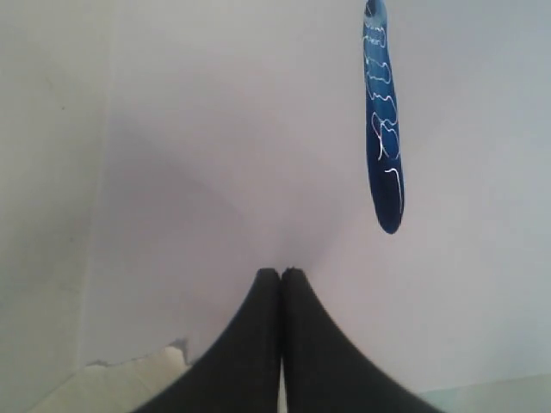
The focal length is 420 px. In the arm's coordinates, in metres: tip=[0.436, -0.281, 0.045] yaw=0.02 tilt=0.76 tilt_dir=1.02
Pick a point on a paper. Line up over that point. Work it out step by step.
Paper: pixel (216, 155)
Spot straight below the gripper: (252, 300)
Error right in the image: about -0.014 m
Error up in the image: about 0.047 m
Image right, in the arm's axes = (cos(yaw), sin(yaw)) = (cos(0.02), sin(0.02)) = (1.000, 0.020)
Image up, in the arm's axes = (-sin(yaw), cos(yaw)) = (-0.020, 1.000)
Move = error right * image right + error up * image up = -0.014 * (1.000, 0.020) + 0.047 * (-0.020, 1.000) = (-0.015, 0.047) m
New position = tip + move = (0.436, -0.281) + (-0.015, 0.047) = (0.421, -0.234) m
Distance to move = sqrt((-0.015)^2 + 0.047^2) = 0.049 m
Already lined up (within 0.02 m)? 0.049 >= 0.02, so no
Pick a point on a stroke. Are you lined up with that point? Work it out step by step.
Stroke: pixel (383, 129)
Spot straight below the gripper: (252, 300)
Error right in the image: about 0.058 m
Error up in the image: about 0.070 m
Image right, in the arm's axes = (cos(yaw), sin(yaw)) = (cos(0.02), sin(0.02)) = (1.000, 0.020)
Image up, in the arm's axes = (-sin(yaw), cos(yaw)) = (-0.020, 1.000)
Move = error right * image right + error up * image up = 0.058 * (1.000, 0.020) + 0.070 * (-0.020, 1.000) = (0.057, 0.071) m
New position = tip + move = (0.436, -0.281) + (0.057, 0.071) = (0.493, -0.210) m
Distance to move = sqrt(0.057^2 + 0.071^2) = 0.091 m
Lined up (within 0.02 m)? 0.091 >= 0.02, so no
